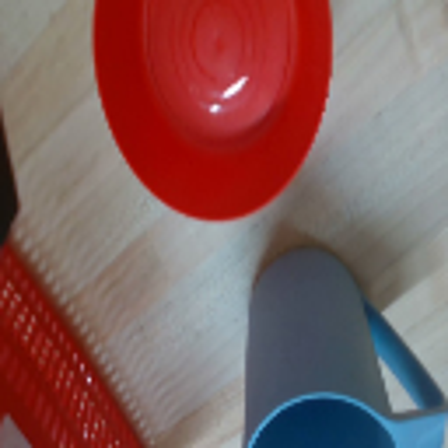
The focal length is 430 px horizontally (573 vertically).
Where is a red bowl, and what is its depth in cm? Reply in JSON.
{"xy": [215, 106], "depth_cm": 25.2}
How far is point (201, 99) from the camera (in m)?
0.252
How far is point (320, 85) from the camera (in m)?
0.218
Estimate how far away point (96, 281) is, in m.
0.296
